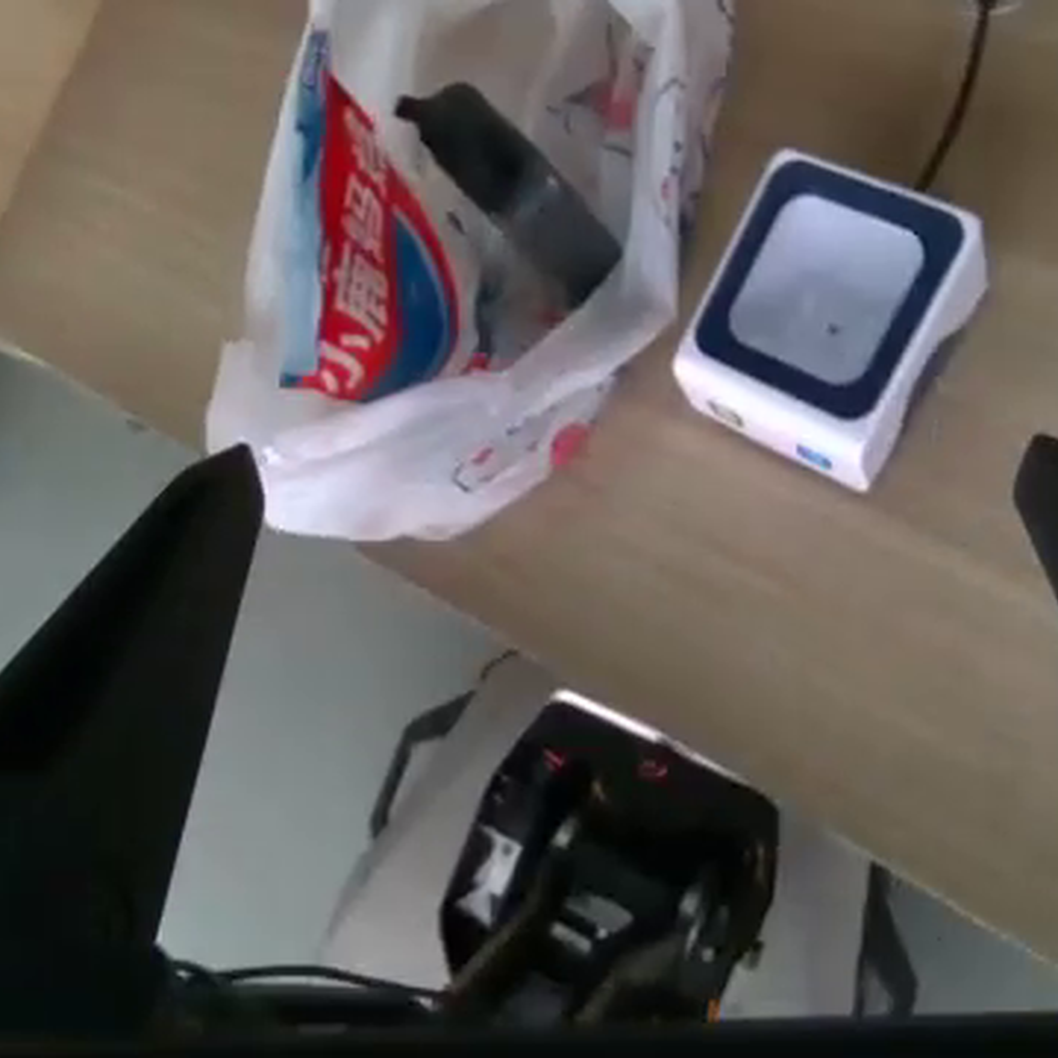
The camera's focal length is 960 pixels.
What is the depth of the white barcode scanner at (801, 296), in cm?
39.4
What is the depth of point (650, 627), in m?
0.460
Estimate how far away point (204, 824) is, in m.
1.440
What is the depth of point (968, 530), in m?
0.412
